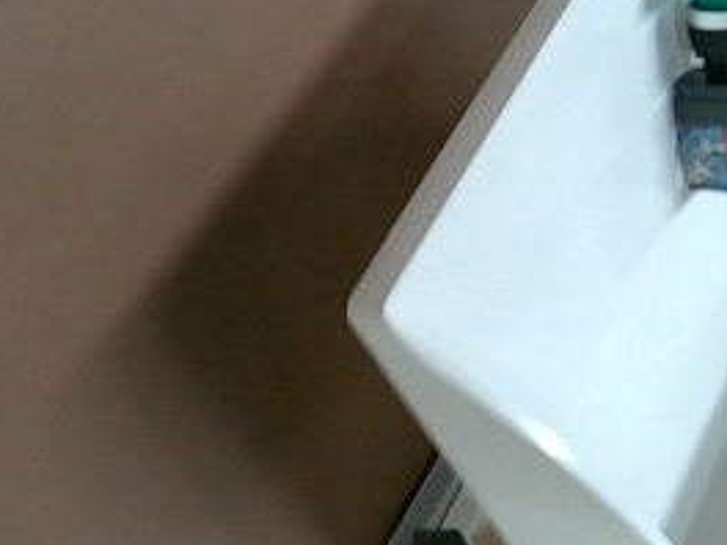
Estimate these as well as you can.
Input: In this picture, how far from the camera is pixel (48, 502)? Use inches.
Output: About 12 in.
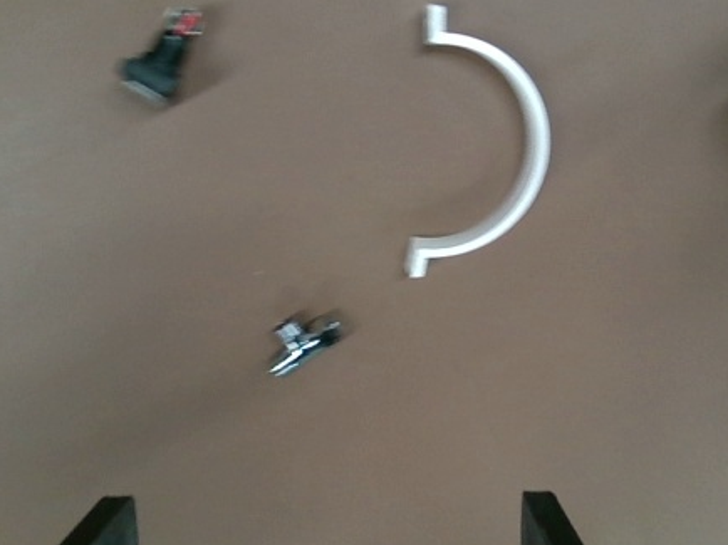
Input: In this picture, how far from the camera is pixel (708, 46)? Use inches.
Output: About 19 in.
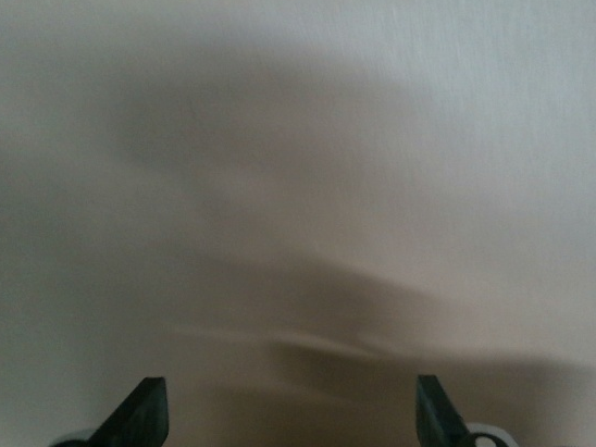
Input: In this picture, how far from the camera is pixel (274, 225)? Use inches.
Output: About 7 in.
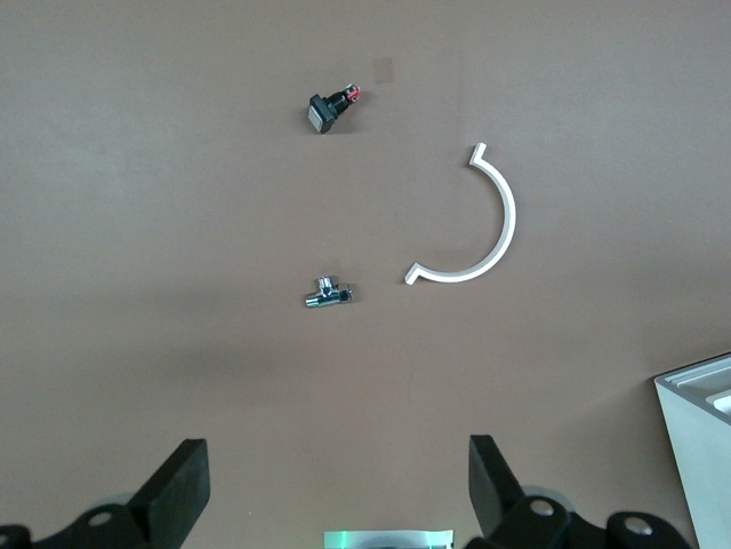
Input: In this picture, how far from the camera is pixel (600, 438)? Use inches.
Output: About 25 in.
